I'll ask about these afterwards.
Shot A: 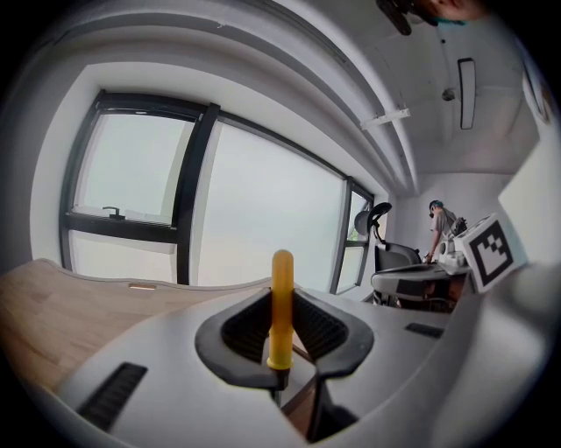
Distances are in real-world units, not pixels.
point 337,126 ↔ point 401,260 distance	1.183 m
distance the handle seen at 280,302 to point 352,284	2.625 m
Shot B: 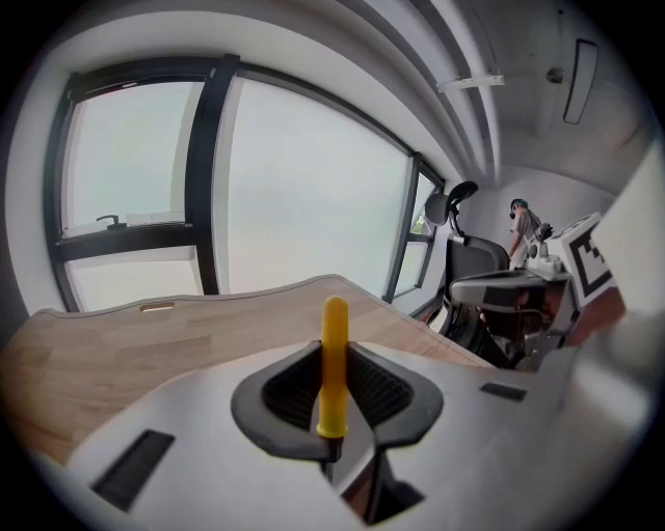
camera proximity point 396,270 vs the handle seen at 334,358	the handle seen at 334,358
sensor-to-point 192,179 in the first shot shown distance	0.679 m
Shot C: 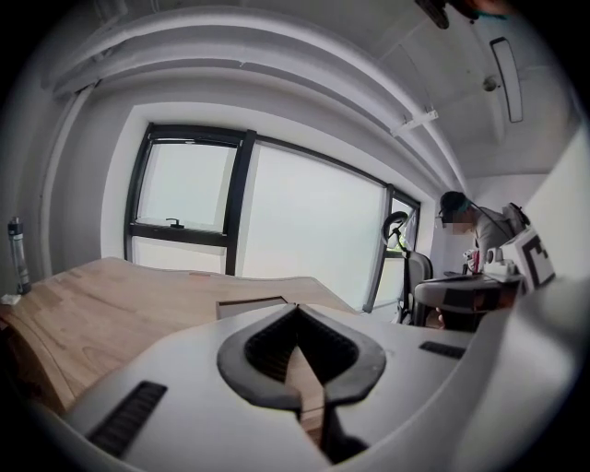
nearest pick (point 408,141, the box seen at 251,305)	the box seen at 251,305
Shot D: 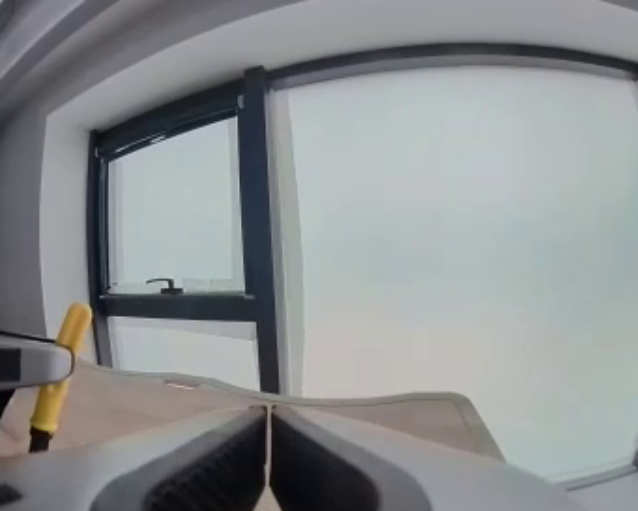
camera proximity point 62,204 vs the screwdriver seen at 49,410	the screwdriver seen at 49,410
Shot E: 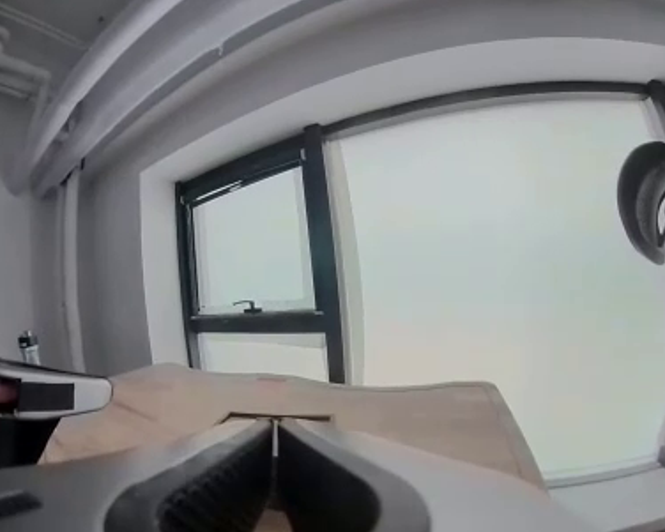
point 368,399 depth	0.667 m
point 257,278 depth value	1.380 m
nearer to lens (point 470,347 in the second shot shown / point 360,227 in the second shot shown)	point 470,347 in the second shot shown
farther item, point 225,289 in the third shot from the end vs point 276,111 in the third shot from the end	point 276,111 in the third shot from the end
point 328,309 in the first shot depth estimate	0.065 m
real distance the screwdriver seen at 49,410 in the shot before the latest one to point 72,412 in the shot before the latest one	0.552 m
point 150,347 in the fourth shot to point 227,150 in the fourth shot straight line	0.962 m
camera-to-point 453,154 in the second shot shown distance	1.275 m
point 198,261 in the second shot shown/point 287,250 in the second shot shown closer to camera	point 198,261 in the second shot shown
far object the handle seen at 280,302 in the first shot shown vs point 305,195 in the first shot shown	point 305,195 in the first shot shown
